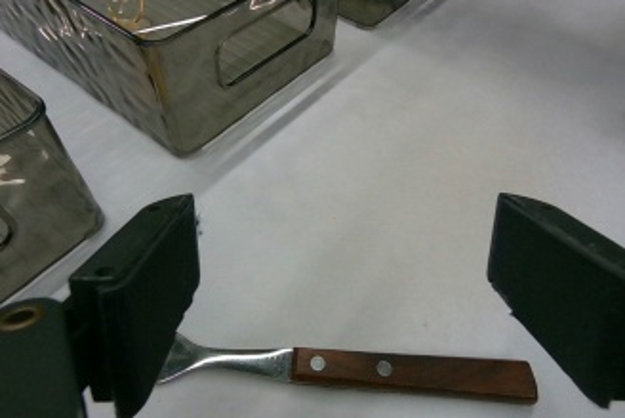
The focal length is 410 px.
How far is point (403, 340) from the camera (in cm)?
18.0
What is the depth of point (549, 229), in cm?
8.0
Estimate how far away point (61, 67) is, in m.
0.271
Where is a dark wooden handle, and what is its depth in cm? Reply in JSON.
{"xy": [496, 380], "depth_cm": 16.2}
